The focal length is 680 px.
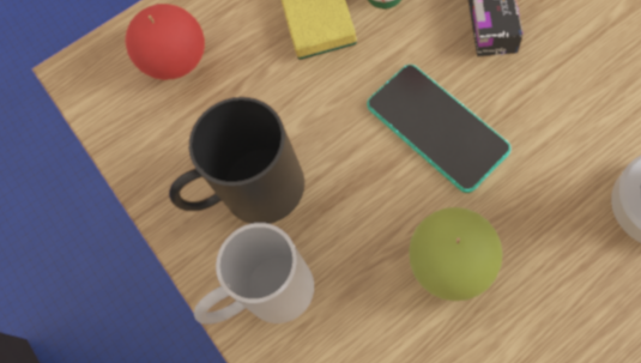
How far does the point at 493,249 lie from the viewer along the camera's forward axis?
573 mm

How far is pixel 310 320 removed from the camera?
2.096 ft

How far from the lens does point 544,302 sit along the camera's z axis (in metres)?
0.615

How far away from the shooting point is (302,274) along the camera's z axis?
58.3cm

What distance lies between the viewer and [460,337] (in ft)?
2.018

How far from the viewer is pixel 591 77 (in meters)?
0.687

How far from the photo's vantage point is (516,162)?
0.665 meters

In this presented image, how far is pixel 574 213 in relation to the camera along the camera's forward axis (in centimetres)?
64.0

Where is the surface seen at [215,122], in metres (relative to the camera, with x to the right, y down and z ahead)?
(-0.094, -0.053, 0.620)

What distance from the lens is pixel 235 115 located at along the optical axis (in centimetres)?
62.7

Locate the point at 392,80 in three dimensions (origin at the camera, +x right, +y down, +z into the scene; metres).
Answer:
(0.076, -0.106, 0.706)
